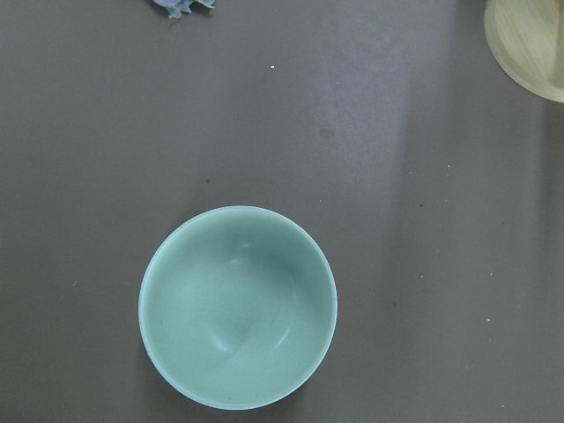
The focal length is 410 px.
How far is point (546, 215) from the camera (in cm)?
34.4
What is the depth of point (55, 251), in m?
0.34
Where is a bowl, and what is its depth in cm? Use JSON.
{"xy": [238, 295], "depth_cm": 32.7}
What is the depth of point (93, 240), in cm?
34.2
